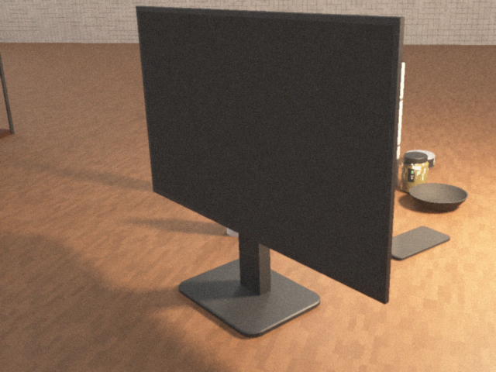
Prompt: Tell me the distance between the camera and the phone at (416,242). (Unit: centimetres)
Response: about 119.7 centimetres

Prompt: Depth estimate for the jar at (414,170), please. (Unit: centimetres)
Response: about 144.3 centimetres

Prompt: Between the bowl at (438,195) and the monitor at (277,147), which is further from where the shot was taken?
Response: the bowl

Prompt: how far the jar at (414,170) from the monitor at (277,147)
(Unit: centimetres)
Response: about 68.0 centimetres

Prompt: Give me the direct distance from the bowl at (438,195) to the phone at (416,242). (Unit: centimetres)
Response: about 27.8 centimetres

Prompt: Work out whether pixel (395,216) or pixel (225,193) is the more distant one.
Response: pixel (395,216)

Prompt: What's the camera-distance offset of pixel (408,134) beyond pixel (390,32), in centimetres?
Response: about 132.7 centimetres

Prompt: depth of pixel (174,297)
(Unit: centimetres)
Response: about 103.8 centimetres

